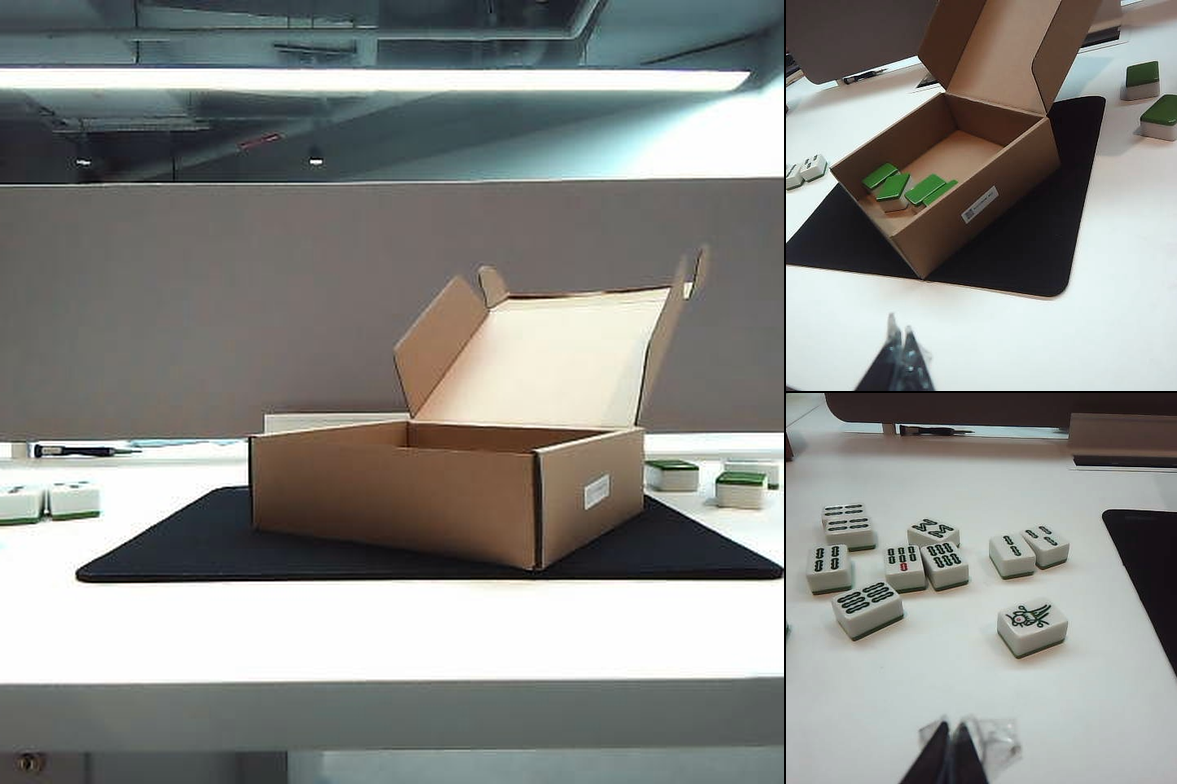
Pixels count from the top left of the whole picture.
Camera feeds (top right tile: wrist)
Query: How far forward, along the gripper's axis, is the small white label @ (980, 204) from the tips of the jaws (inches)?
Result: 8.8
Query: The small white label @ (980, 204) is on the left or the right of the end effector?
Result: right
